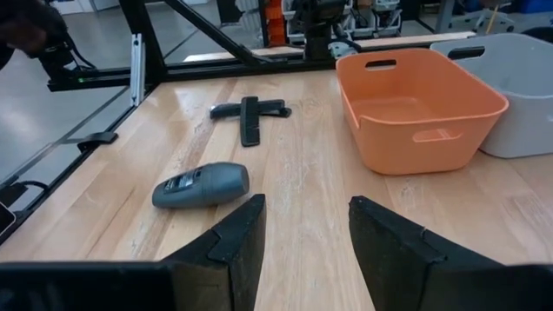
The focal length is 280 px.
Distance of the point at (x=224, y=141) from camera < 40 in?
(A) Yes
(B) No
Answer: A
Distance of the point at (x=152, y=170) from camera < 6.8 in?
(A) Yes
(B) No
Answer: B
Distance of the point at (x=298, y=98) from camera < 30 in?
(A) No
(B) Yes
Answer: B
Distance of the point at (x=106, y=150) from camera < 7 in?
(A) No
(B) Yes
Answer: A
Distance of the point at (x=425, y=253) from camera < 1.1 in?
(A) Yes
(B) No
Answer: B
